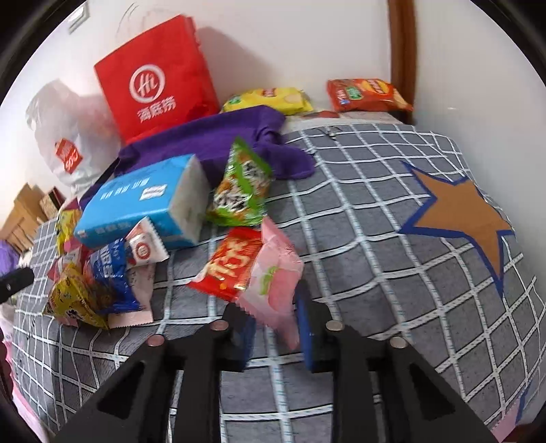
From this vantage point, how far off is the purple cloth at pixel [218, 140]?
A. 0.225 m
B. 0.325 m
B
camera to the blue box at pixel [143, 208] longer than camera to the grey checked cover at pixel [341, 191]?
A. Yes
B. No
B
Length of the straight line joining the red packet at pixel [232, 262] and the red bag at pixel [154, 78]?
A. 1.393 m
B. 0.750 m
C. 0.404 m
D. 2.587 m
C
